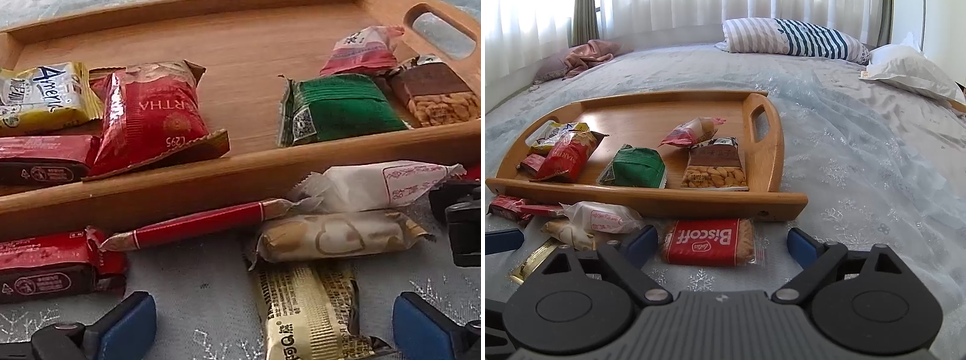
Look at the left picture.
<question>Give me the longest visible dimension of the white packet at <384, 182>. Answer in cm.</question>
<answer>Around 6.0 centimetres, longest side.</answer>
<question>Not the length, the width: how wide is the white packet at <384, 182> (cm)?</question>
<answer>Somewhere near 1.7 centimetres.</answer>
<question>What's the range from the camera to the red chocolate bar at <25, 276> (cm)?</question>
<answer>Approximately 15.6 centimetres.</answer>
